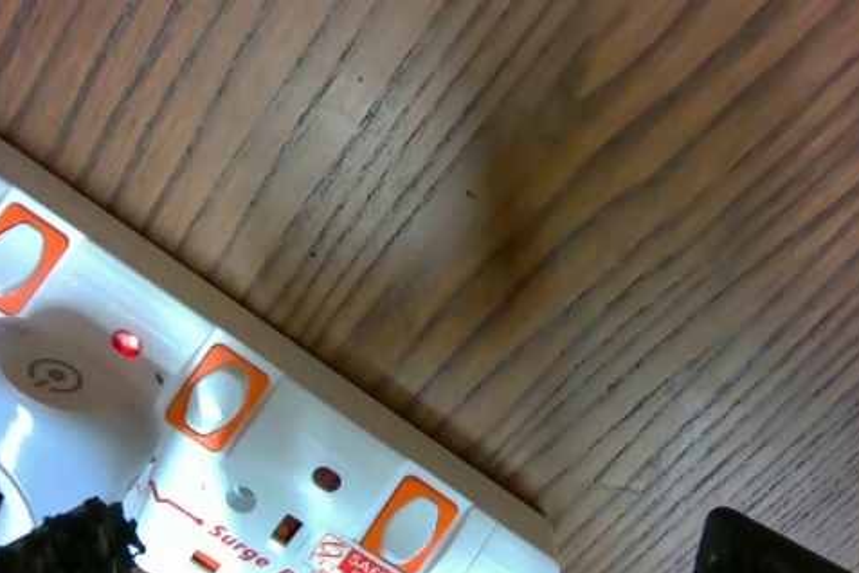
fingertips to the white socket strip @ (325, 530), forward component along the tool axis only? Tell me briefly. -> Still 3.3 cm.
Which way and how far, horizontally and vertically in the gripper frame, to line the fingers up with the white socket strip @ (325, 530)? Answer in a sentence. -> Go 2.2 cm left and 3.1 cm down.
